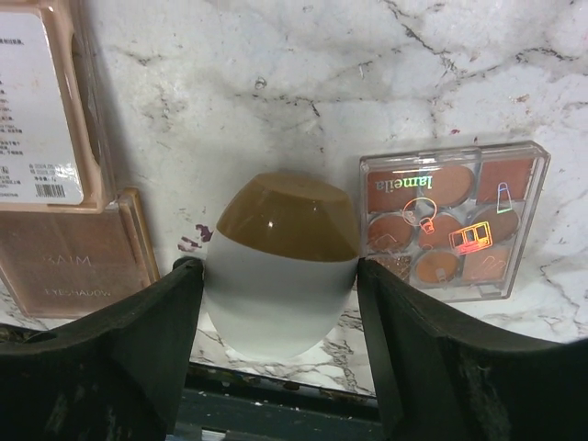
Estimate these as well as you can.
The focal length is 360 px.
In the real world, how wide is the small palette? 0.066 m
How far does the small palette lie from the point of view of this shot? 0.142 m
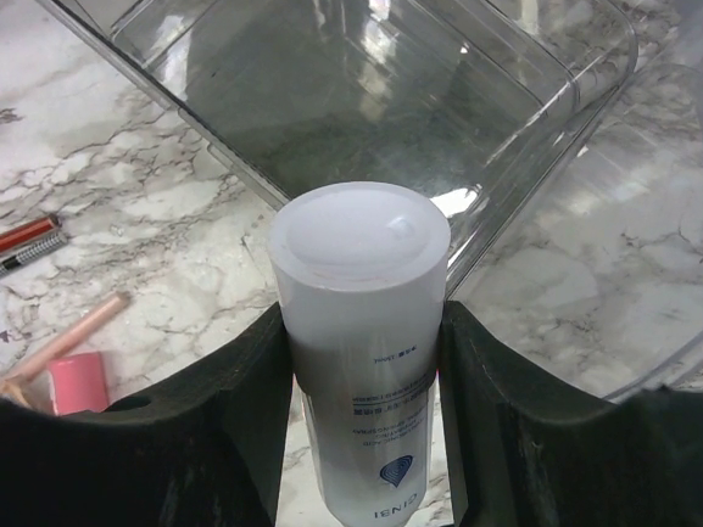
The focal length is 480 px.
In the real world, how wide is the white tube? 0.038 m
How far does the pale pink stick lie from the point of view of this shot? 0.360 m
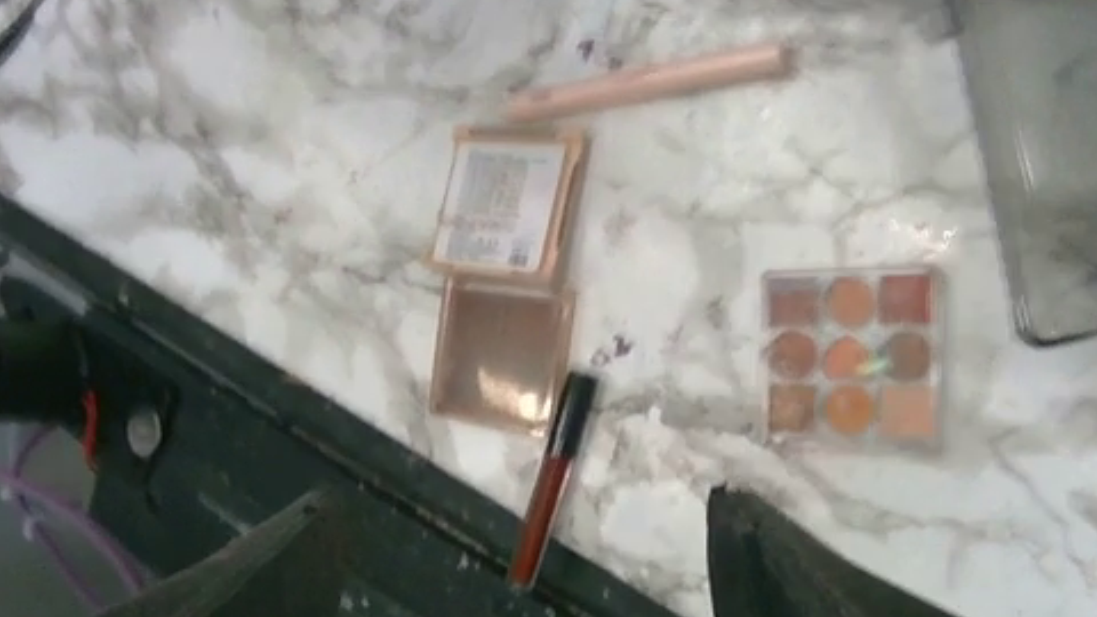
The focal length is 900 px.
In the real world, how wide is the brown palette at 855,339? 0.064 m
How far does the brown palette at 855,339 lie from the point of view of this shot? 0.336 m
